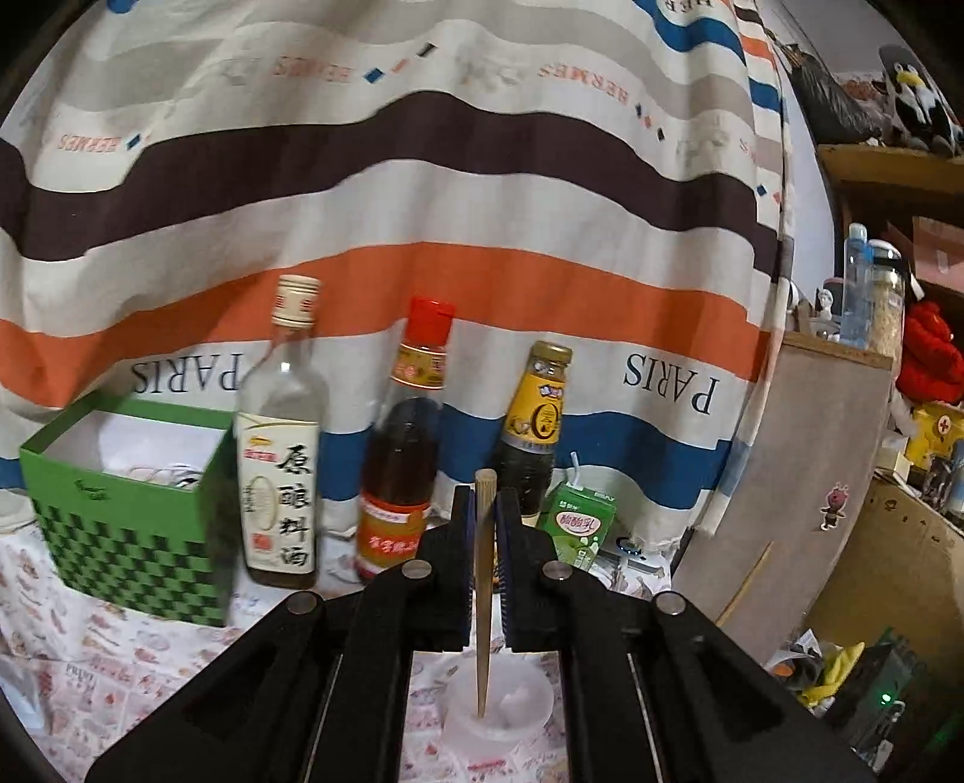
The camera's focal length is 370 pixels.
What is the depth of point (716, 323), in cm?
27.8
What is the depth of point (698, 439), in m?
0.298
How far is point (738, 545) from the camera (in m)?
0.347
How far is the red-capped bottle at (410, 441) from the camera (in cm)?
28.8
